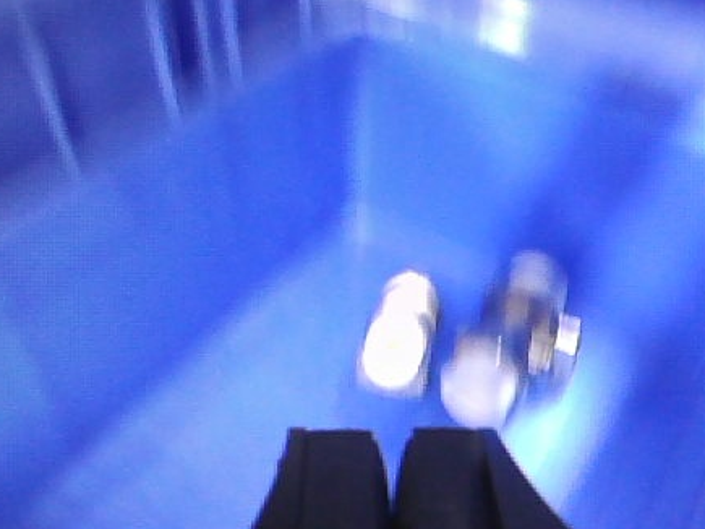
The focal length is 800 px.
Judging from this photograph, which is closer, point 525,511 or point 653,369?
point 525,511

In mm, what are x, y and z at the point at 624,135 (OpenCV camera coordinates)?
(154, -73, 448)

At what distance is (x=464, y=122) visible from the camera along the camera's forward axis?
510mm

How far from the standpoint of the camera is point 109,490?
415 mm

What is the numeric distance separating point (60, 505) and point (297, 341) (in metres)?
0.16

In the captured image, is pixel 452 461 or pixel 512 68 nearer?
pixel 452 461

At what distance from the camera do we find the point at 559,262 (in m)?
0.51

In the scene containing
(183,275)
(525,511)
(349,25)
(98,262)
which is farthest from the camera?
(349,25)

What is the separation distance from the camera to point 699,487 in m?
0.43

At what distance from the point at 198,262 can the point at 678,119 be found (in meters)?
0.28

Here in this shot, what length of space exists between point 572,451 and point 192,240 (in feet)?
0.81

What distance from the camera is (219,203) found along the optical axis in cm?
46.6

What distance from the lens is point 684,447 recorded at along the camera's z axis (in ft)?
1.47

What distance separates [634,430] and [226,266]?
0.850ft

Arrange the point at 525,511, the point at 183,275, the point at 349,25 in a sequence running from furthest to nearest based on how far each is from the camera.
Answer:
the point at 349,25, the point at 183,275, the point at 525,511

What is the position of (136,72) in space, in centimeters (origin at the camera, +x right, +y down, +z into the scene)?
(-13.5, -12.1, 51.2)

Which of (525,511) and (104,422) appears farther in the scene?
(104,422)

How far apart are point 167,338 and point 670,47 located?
1.901 ft

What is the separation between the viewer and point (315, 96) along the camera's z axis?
20.04 inches

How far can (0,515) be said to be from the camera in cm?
38.8

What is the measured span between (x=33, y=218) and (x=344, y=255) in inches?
9.51

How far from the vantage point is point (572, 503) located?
428 mm

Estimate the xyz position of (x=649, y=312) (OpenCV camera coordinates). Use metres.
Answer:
(0.182, 0.029, 0.485)
